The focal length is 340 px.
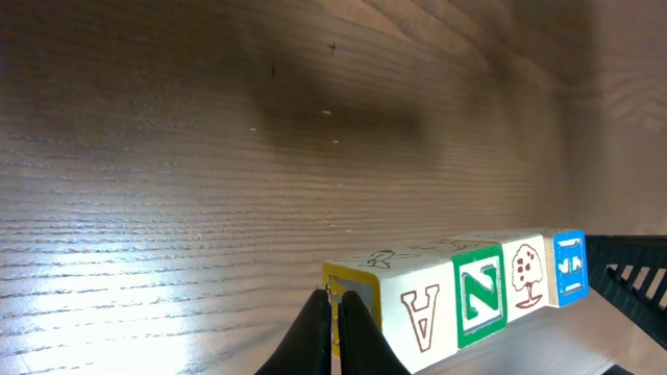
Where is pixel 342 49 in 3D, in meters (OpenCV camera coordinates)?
(0.004, -0.078, 0.190)

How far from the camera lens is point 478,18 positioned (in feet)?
0.811

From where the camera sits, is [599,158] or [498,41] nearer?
[498,41]

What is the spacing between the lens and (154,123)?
0.481 feet

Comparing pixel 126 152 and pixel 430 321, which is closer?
pixel 430 321

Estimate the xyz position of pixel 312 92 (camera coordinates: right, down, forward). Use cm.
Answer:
(-1.3, -5.3, 18.5)

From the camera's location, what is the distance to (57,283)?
139mm

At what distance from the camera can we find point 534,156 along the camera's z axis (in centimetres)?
33.2

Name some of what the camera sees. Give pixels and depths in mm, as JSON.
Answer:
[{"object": "pale end block", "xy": [422, 314], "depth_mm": 95}, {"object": "green-framed block", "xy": [482, 295], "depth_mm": 110}, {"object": "blue block", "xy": [570, 267], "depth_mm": 144}]

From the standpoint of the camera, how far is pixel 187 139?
0.155 m

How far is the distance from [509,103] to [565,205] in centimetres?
18.6

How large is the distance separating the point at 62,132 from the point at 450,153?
0.235 metres

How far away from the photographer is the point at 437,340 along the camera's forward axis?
9.8cm

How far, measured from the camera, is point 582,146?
0.390m

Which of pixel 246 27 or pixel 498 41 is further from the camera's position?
pixel 498 41

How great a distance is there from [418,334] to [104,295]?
137 millimetres

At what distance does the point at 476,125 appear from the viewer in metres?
0.272

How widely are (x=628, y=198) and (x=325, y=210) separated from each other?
56.0 centimetres
